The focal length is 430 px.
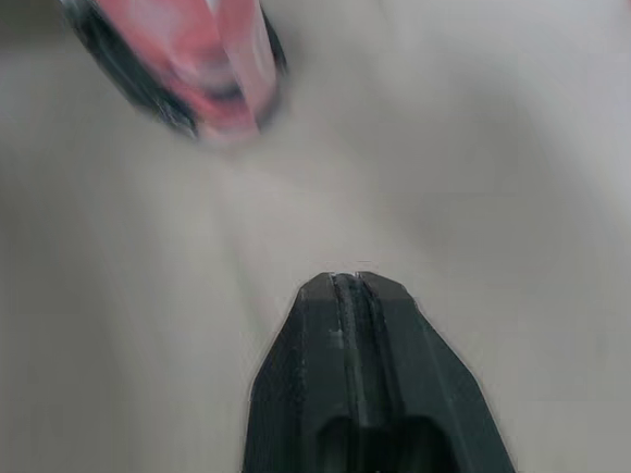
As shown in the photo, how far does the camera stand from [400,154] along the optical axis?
194 millimetres

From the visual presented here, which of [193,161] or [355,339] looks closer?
[355,339]

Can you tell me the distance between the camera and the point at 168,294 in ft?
0.580

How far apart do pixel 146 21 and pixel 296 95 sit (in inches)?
3.22

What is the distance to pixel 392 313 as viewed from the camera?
0.070 meters

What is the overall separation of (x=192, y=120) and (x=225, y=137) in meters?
0.017

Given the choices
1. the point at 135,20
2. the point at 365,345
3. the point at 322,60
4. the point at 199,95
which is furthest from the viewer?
the point at 322,60

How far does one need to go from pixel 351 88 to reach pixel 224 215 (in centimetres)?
9.0

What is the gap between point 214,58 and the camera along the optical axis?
0.546ft

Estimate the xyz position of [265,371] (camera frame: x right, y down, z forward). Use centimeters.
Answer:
(-0.8, 2.1, 6.5)

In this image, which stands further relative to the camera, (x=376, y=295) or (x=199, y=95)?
(x=199, y=95)

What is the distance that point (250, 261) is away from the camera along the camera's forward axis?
0.588ft

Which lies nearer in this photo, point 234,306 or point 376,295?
point 376,295

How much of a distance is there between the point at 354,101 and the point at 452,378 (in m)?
0.171

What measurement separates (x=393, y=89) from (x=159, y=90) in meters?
0.110

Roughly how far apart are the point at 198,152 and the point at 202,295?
0.072 metres

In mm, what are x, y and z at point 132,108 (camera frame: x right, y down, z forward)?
(-95, -67, 219)

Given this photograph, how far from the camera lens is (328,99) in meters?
0.211

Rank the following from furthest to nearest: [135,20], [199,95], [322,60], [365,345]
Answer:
1. [322,60]
2. [199,95]
3. [135,20]
4. [365,345]

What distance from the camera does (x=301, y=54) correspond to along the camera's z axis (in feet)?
0.733

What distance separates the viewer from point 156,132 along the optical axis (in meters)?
0.212

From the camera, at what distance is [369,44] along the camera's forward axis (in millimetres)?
222

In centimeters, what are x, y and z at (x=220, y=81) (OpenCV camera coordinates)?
(-4.0, -6.5, 17.8)
